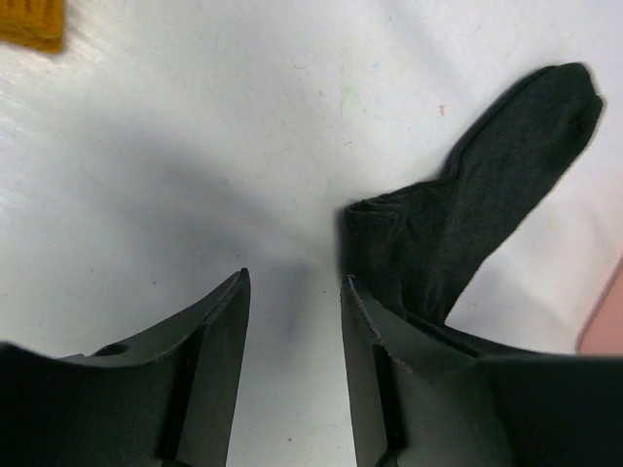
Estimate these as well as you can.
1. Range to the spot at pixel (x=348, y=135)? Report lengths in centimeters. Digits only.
17.8
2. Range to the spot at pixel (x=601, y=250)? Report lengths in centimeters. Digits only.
37.4
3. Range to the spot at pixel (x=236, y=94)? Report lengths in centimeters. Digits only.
14.6
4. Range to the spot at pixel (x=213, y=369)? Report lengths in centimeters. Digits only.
9.5
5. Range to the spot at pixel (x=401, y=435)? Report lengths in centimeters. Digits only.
6.1
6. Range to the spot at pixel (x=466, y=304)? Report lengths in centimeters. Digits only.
27.4
